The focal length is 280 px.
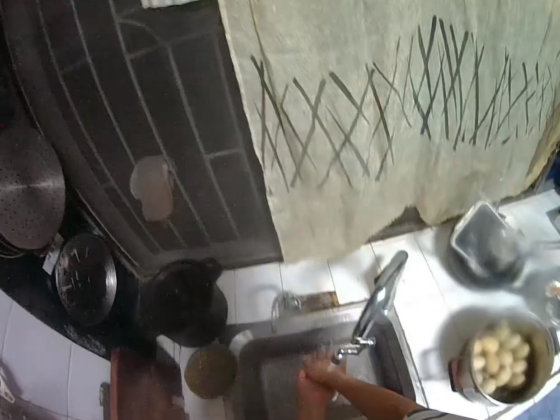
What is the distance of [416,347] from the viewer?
2.031 feet

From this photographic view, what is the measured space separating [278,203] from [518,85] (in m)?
0.681

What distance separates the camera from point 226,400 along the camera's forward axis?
2.020ft

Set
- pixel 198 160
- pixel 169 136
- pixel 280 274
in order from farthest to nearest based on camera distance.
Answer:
pixel 280 274 > pixel 198 160 > pixel 169 136

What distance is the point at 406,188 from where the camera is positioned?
70.3 cm

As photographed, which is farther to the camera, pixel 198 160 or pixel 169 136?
pixel 198 160

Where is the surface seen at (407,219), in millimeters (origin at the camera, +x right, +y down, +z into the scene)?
(429, 36, 874)

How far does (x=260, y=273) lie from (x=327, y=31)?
2.276 ft

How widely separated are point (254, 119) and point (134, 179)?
0.447m

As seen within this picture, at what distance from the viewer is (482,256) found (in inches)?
26.02

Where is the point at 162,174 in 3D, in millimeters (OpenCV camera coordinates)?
(-327, -95, 718)

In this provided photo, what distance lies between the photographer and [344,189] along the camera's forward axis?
0.613 m

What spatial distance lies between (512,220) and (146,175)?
1179 millimetres

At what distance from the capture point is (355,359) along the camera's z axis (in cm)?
78.5

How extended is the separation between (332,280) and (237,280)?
0.295m

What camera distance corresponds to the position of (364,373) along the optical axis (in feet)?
2.550

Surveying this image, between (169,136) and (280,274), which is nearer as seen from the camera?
(169,136)

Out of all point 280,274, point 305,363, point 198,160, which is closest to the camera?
point 305,363

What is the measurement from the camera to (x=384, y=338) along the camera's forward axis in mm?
688

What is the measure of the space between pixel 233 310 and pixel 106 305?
1.296 feet

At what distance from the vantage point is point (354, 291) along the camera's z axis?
0.764m

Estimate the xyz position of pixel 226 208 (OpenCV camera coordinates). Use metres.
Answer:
(-0.160, -0.004, 0.831)
